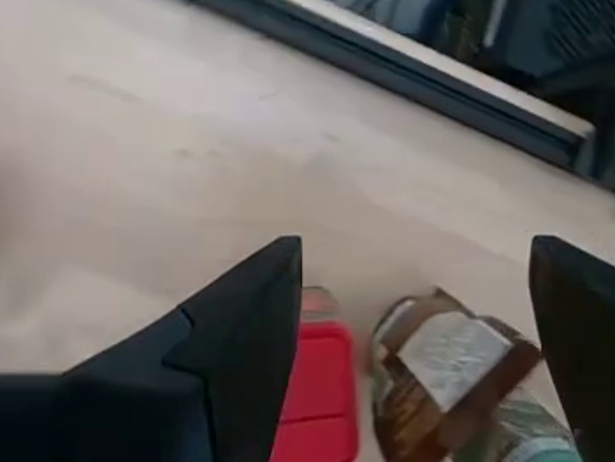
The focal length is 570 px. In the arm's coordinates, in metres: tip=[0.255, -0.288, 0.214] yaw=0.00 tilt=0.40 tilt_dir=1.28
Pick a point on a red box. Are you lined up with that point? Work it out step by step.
Red box: pixel (308, 401)
Going straight down, the gripper lands at: (332, 199)
Offset right in the picture ≈ -0.016 m
Offset up in the picture ≈ -0.084 m
Picture right, in the arm's axes = (cos(yaw), sin(yaw)) = (cos(0.00), sin(0.00)) = (1.000, 0.000)
Picture up, in the arm's axes = (-sin(yaw), cos(yaw)) = (0.000, 1.000)
Move = offset right * picture right + offset up * picture up = -0.016 * (1.000, 0.000) + (-0.084) * (0.000, 1.000) = (-0.016, -0.084) m
Goal = tip + move = (0.255, -0.288) + (-0.016, -0.084) = (0.239, -0.372) m
Length of the move = sqrt((-0.016)^2 + (-0.084)^2) = 0.086 m
Lined up (within 0.02 m)? 0.086 >= 0.02, so no
